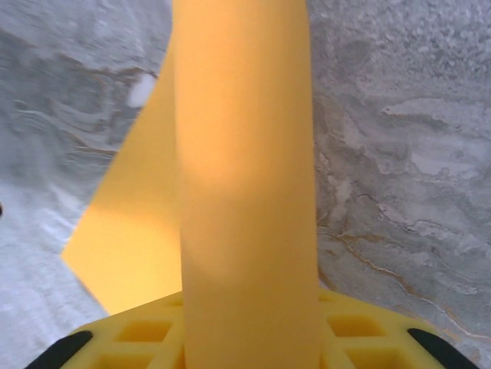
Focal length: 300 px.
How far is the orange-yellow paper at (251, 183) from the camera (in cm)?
5.6
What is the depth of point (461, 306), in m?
0.104
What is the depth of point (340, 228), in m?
0.118
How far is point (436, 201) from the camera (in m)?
0.106
